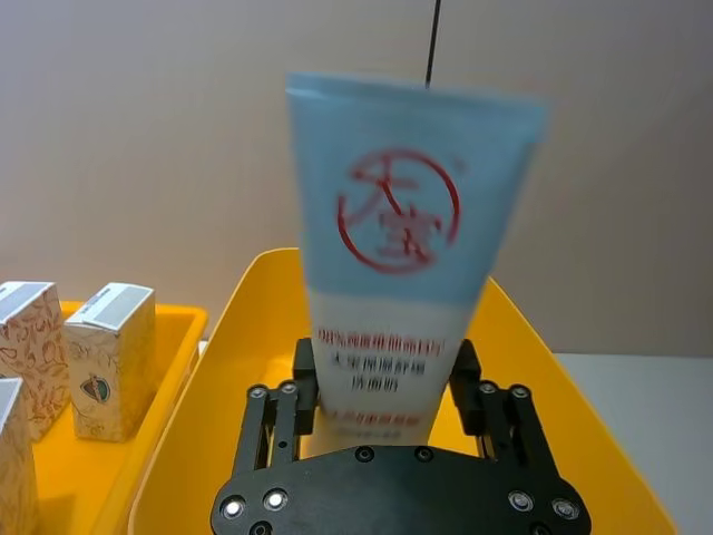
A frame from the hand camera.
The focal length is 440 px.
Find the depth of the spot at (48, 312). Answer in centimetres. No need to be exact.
About 32 centimetres
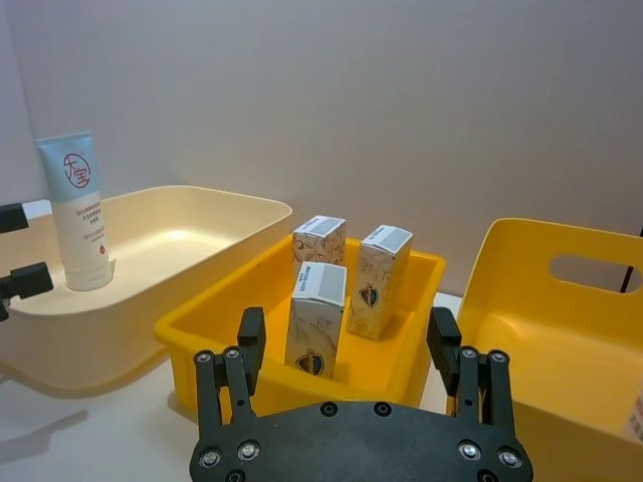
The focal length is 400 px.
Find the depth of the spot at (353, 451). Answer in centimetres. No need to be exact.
About 11 centimetres
